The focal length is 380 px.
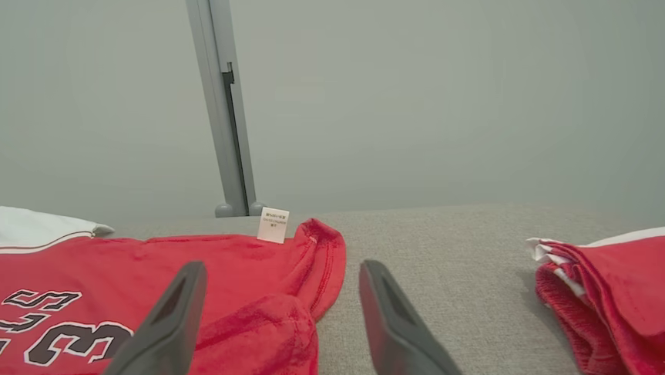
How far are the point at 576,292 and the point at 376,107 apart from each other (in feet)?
1.689

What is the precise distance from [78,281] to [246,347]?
0.679 ft

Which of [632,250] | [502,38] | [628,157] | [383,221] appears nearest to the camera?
[632,250]

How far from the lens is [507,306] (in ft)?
0.930

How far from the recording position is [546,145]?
0.750 m

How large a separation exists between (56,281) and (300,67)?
51.5 cm

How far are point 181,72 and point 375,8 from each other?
13.60 inches

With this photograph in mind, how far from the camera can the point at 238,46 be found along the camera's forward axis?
666 mm

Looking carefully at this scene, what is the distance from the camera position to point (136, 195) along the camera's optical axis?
2.494ft

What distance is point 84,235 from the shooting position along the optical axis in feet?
1.205

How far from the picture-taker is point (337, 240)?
0.350 meters

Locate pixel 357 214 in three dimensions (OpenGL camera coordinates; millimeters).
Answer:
(26, -31, -440)

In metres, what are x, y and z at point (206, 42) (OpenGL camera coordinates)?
(-0.223, 0.251, -0.667)

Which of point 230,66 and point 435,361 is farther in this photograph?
point 230,66

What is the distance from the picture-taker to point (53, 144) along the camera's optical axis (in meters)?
0.710

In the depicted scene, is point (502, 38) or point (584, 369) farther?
point (502, 38)

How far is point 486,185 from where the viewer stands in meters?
0.776

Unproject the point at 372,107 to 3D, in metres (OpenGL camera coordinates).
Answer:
(0.065, 0.139, -0.712)

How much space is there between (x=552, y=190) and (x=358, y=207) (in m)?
0.364

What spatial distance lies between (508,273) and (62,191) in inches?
33.22

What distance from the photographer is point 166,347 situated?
0.069 meters

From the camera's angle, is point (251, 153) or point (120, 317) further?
point (251, 153)

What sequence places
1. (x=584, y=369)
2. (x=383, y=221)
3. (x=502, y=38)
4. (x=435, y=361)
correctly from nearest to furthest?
(x=435, y=361)
(x=584, y=369)
(x=383, y=221)
(x=502, y=38)
